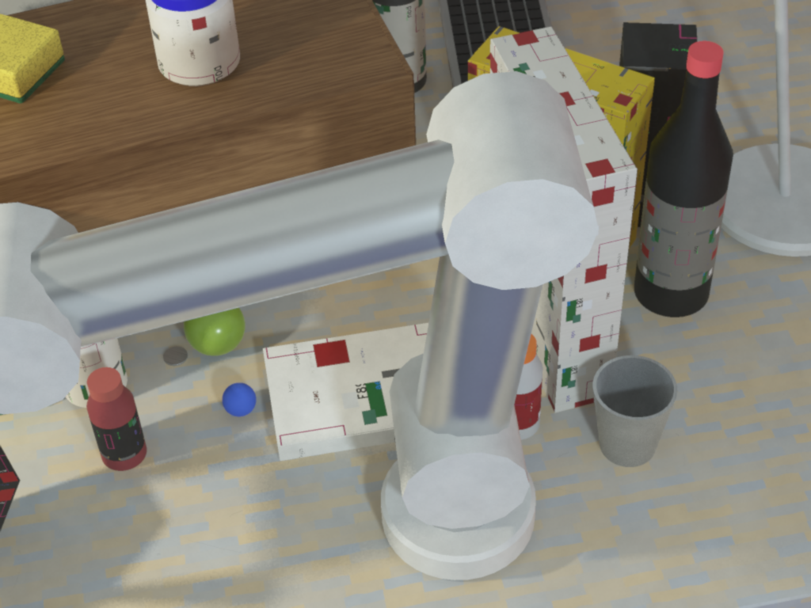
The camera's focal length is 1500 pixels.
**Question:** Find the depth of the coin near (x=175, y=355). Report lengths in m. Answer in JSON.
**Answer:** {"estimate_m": 1.48}

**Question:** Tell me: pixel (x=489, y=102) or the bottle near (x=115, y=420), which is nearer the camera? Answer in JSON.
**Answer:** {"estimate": "pixel (x=489, y=102)"}

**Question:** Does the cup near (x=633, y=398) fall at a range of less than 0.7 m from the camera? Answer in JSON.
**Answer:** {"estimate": false}

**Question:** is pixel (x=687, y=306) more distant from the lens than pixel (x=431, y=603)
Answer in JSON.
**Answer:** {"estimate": true}

